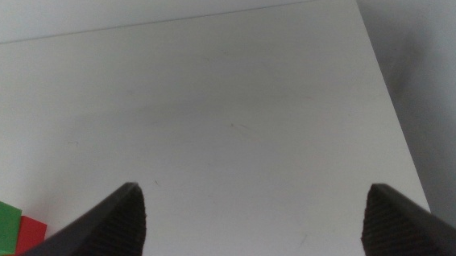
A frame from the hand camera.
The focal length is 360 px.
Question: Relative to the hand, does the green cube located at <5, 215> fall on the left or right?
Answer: Going by the photo, left.

